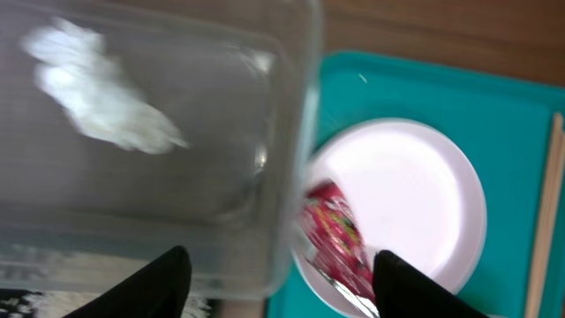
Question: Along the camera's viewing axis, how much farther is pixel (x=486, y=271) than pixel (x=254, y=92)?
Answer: 43 millimeters.

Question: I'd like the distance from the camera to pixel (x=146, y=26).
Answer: 241 millimeters.

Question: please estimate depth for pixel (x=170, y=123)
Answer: 253 millimeters.

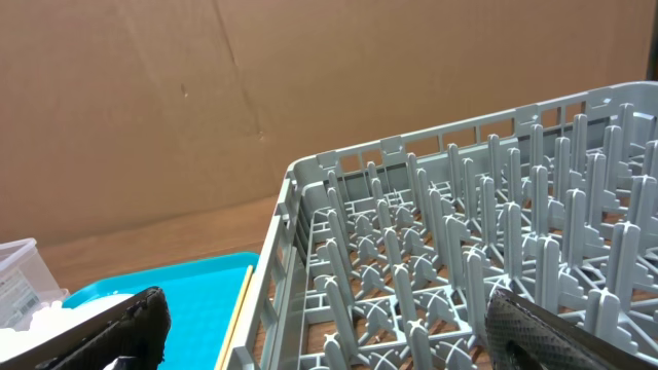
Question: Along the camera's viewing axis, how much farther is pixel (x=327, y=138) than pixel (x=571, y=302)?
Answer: 337 millimeters.

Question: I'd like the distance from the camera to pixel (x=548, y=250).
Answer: 241 millimeters.

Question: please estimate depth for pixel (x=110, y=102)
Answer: 584 millimeters.

